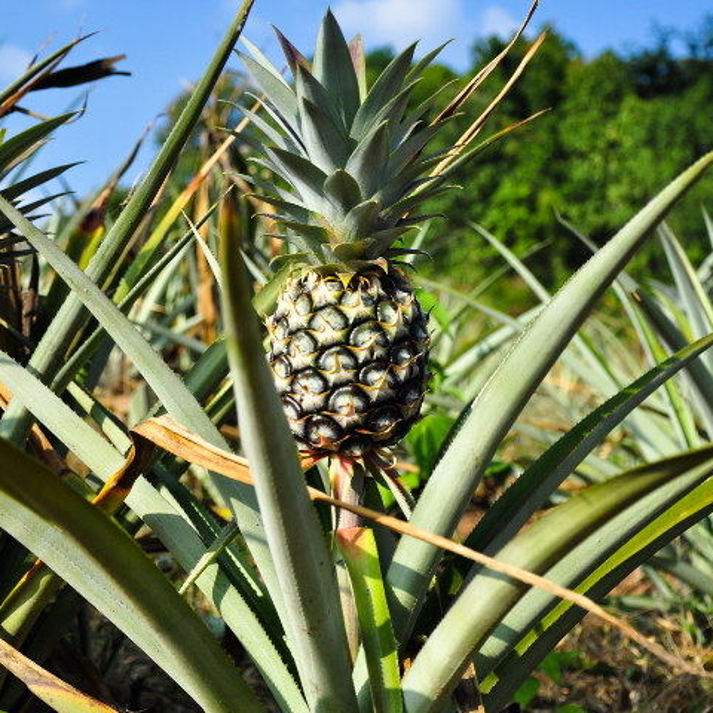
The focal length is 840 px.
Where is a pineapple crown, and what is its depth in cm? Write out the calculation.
Location: (342, 147)
Opposite edges: (324, 17), (366, 260)
Apparent span = sqrt((366 - 324)**2 + (260 - 17)**2) = 247 px
Real span ~ 17.5 cm
Distance = focal length * real span / apparent span = 840 * 17.5 / 247 = 59.5 cm
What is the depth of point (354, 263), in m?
0.594
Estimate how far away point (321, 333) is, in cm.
57.4
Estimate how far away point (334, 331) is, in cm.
56.8
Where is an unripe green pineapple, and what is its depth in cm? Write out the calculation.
Location: (346, 244)
Opposite edges: (329, 17), (355, 453)
Apparent span = sqrt((355 - 329)**2 + (453 - 17)**2) = 437 px
Real span ~ 30.4 cm
Distance = focal length * real span / apparent span = 840 * 30.4 / 437 = 58.4 cm
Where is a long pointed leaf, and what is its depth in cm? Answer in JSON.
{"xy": [517, 392], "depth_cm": 47.4}
